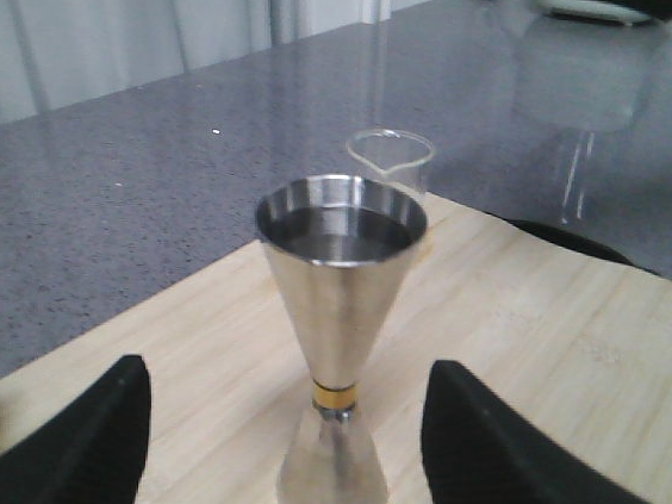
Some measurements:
With the gripper as reference, the jigger located at column 338, row 315 sits to the right.
The jigger located at column 338, row 315 sits 6 in from the camera.
